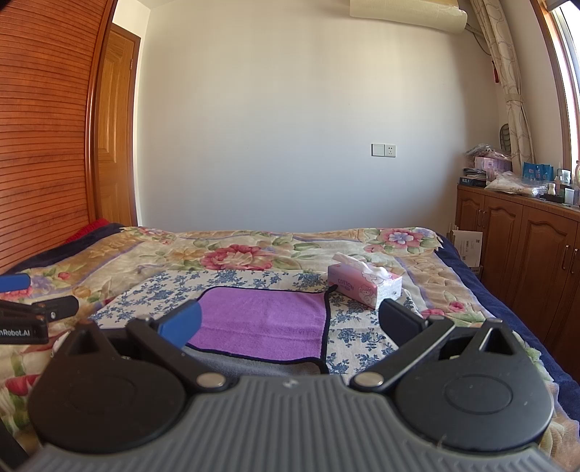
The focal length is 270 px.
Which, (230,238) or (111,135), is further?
(111,135)

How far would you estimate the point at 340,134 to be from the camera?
5.771 feet

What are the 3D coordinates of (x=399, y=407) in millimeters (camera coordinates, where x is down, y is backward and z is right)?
(36, -45, 23)

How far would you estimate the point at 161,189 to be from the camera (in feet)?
6.61

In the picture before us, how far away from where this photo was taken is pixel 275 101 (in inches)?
68.78

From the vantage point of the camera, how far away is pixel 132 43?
1553 millimetres

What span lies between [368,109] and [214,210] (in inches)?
53.78

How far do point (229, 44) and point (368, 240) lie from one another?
5.941ft

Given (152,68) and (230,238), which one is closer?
(230,238)

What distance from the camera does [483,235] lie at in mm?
1364

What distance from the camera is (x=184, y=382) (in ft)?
0.18

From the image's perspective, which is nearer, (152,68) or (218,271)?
(218,271)

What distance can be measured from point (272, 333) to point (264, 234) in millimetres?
740

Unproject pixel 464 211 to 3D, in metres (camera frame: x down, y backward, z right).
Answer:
(-0.194, -1.628, 1.239)

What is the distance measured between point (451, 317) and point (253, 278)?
0.51m

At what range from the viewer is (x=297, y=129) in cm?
178.7

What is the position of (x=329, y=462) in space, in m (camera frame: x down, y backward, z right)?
(0.038, -0.033, 0.006)

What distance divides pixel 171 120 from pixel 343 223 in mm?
1578

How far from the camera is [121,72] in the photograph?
1.56 m

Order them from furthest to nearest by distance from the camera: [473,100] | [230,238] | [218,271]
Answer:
[473,100], [230,238], [218,271]

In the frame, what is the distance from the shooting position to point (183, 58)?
1.71m

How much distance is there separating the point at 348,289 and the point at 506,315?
1.398 ft

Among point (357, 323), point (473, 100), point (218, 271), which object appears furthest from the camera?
point (473, 100)
